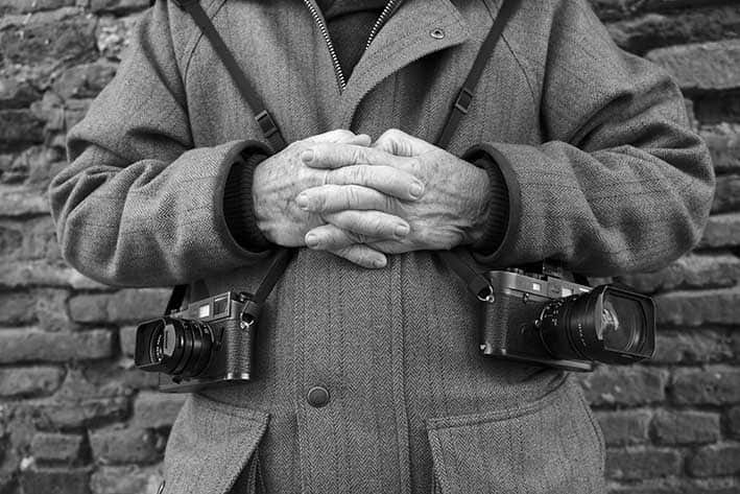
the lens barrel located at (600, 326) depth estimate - 34.8 in.
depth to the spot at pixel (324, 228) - 37.1 in.
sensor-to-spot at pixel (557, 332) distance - 36.3 in.
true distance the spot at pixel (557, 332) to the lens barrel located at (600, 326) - 1.9 in.
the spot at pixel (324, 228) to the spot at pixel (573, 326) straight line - 9.1 in.
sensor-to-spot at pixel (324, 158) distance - 36.7 in.
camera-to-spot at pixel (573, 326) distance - 35.5 in.
